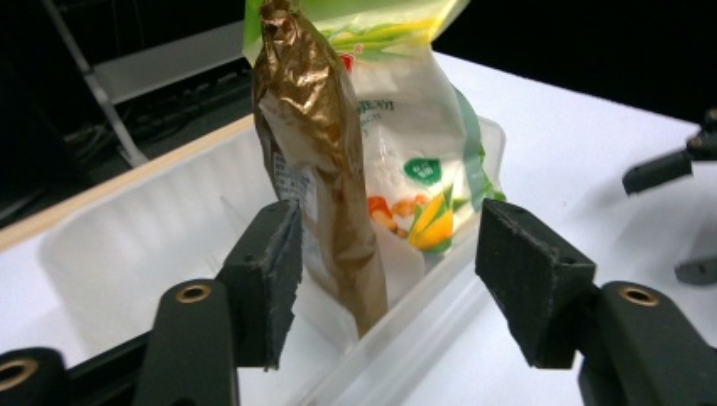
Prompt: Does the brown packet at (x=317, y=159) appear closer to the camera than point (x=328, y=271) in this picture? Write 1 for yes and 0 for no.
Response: 1

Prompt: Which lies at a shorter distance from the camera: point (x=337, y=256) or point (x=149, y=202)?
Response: point (x=337, y=256)

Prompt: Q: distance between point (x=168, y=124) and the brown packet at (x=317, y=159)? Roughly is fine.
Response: 185 cm

